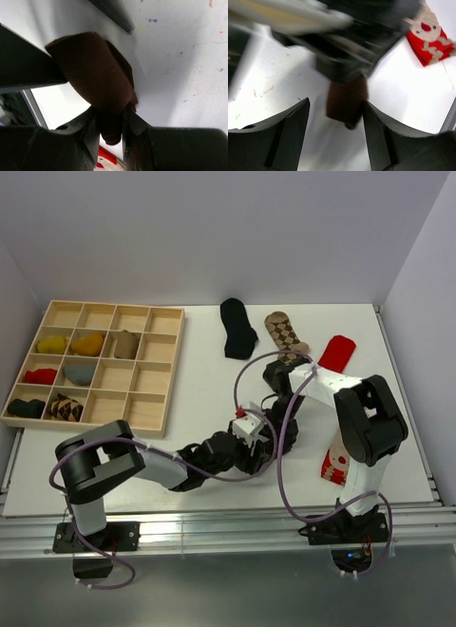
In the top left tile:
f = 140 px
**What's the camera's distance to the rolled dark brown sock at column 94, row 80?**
It's 9.7cm away.

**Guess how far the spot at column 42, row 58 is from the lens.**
The spot at column 42, row 58 sits about 10.1cm away.

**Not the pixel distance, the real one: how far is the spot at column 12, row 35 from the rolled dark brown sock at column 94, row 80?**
Close to 6.0cm.

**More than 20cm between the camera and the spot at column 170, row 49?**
No.

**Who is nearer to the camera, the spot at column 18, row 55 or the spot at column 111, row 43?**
It looks like the spot at column 18, row 55 is nearer.

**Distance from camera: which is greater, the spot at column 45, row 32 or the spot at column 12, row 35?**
I'd go with the spot at column 45, row 32.

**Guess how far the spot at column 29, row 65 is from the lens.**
8.9cm from the camera.

